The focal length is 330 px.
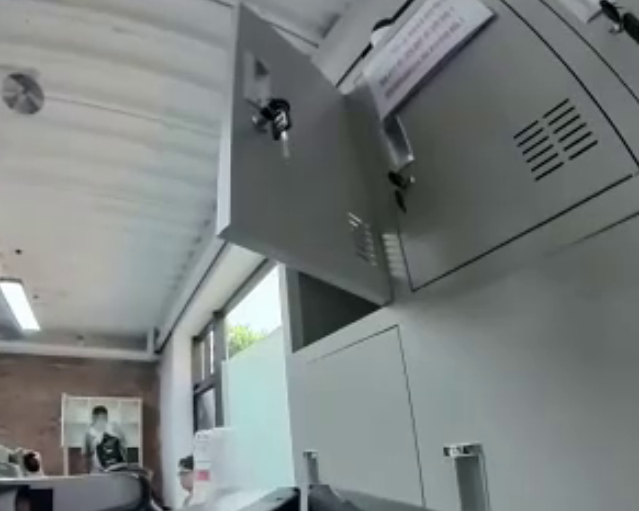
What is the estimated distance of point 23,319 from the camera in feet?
8.842

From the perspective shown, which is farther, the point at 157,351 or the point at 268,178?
the point at 157,351

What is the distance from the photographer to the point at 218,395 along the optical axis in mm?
3069

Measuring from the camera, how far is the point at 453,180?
374 millimetres

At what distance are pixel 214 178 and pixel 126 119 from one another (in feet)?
2.271

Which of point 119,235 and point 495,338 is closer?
point 495,338

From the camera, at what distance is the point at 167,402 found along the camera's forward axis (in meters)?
3.603

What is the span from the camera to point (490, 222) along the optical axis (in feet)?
1.058

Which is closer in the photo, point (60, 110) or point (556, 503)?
point (556, 503)

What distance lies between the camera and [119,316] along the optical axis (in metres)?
3.838

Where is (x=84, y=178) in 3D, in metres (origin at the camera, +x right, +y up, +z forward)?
(-1.520, 0.566, 1.940)

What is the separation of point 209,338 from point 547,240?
12.442 ft

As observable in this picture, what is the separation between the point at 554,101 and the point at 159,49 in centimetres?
169.9

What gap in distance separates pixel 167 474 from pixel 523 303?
4500 millimetres

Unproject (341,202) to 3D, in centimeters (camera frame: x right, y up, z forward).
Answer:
(2.6, 6.3, 40.0)

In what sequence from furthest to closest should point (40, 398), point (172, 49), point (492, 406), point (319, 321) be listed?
point (40, 398)
point (172, 49)
point (319, 321)
point (492, 406)

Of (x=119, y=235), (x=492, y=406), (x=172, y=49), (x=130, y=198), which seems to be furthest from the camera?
(x=119, y=235)

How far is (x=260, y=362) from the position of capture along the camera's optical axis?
2.459 m

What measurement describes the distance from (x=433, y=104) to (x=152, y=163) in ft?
6.589

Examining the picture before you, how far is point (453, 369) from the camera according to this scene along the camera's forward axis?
315mm

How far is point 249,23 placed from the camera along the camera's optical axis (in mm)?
429

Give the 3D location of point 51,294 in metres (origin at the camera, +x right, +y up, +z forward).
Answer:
(-2.941, -0.309, 3.045)

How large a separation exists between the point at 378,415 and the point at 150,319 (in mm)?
4370
